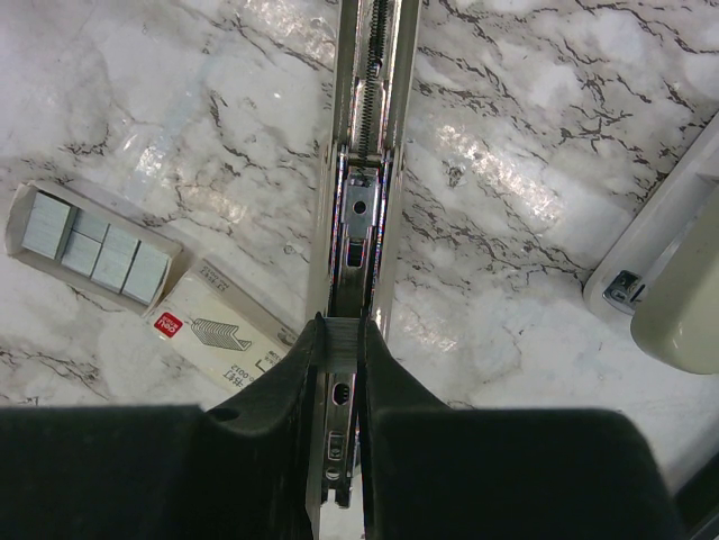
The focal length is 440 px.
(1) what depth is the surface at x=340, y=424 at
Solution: 168 millimeters
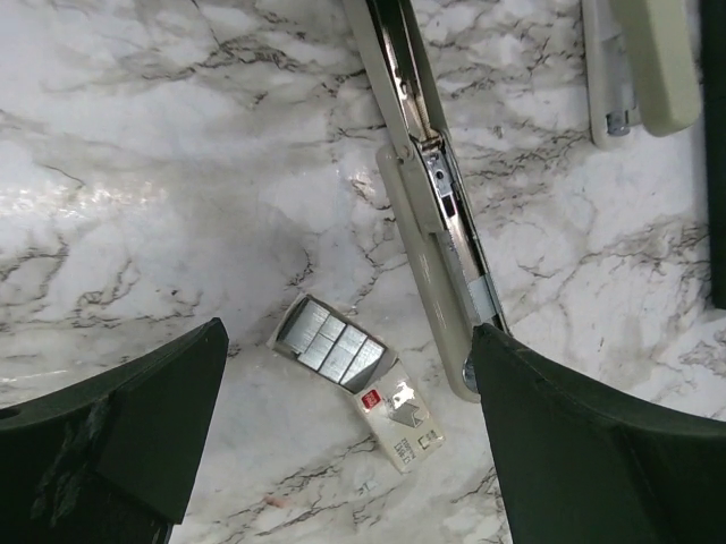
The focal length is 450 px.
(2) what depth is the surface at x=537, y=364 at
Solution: 103 millimeters
